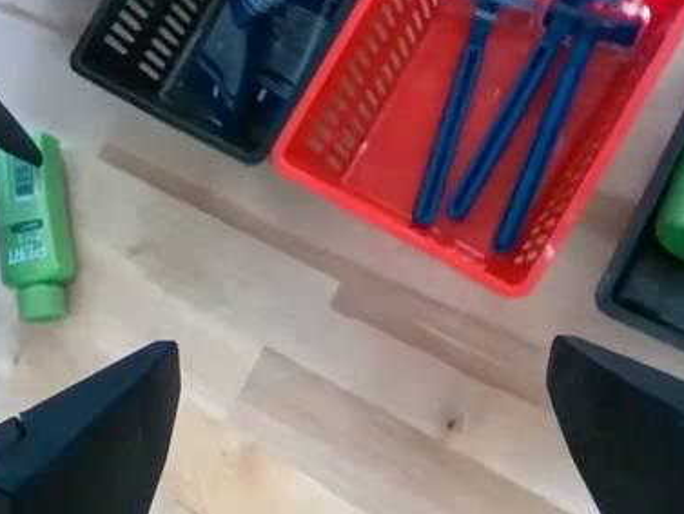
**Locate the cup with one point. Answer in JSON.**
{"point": null}

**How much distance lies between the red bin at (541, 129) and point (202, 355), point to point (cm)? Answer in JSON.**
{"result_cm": 19.0}

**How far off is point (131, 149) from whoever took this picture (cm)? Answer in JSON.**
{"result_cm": 31.8}

